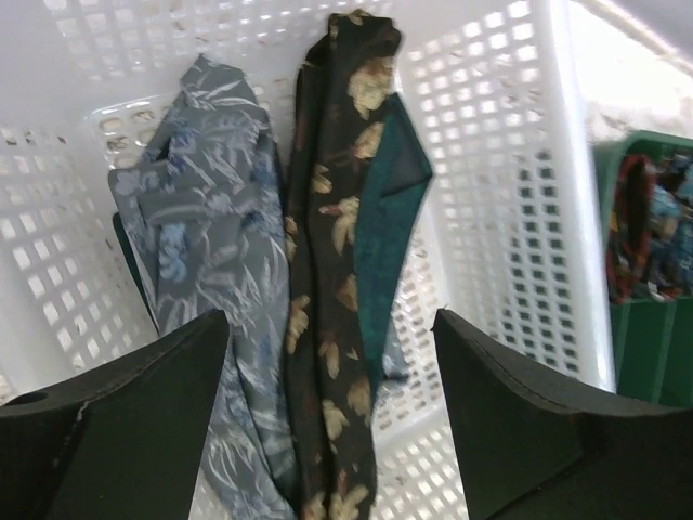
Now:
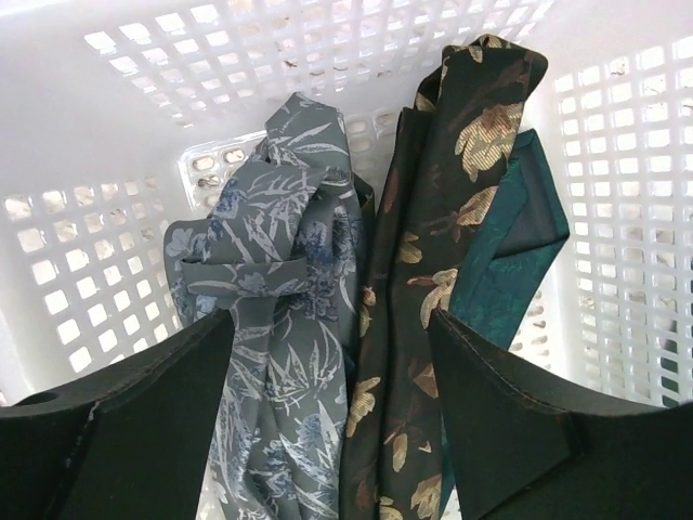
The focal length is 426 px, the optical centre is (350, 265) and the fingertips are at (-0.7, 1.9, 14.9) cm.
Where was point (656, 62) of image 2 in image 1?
[476, 32]
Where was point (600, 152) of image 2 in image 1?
[447, 104]
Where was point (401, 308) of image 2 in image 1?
[318, 234]
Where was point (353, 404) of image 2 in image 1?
[291, 322]
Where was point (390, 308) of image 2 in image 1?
[308, 235]
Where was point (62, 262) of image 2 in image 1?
out of view
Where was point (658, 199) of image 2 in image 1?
[491, 133]
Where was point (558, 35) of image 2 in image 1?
[408, 13]
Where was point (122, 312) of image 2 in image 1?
[45, 261]
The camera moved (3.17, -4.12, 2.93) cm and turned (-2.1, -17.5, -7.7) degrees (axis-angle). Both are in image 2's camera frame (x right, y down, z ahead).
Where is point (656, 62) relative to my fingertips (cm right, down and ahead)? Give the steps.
In image 1: (476, 32)
Lens distortion: small
Without the rotation = (476, 32) rotated by (2.1, 17.5, 7.7) degrees = (682, 1)
Parallax in y = 1 - 62 = -61 px
Pixels from centre = 1 - 265 = -264 px
Depth = (focal length * move down - pixels from centre * move ahead) / parallax = (426 * (-4.12) - (-264) * 2.93) / (-61) = (-1755.12 - (-773.52)) / (-61) = -981.6 / (-61) = 16.1 cm
Right of the camera ~ 11.7 cm
Down from the camera ~ -7.8 cm
Offset = (right, down, depth) - fingertips = (11.7, -7.8, 16.1) - (-0.7, 1.9, 14.9) = (12.4, -9.7, 1.2) cm
Between the fingers? no
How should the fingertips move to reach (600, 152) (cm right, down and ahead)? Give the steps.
In image 1: (447, 104)
Lens distortion: small
Without the rotation = (447, 104) rotated by (2.1, 17.5, 7.7) degrees = (629, 88)
Parallax in y = 88 - 152 = -64 px
Pixels from centre = 88 - 265 = -177 px
Depth = (focal length * move down - pixels from centre * move ahead) / parallax = (426 * (-4.12) - (-177) * 2.93) / (-64) = (-1755.12 - (-518.61)) / (-64) = -1236.51 / (-64) = 19.3 cm
Right of the camera ~ 11.5 cm
Down from the camera ~ -5.2 cm
Offset = (right, down, depth) - fingertips = (11.5, -5.2, 19.3) - (-0.7, 1.9, 14.9) = (12.2, -7.1, 4.4) cm
Between the fingers? no
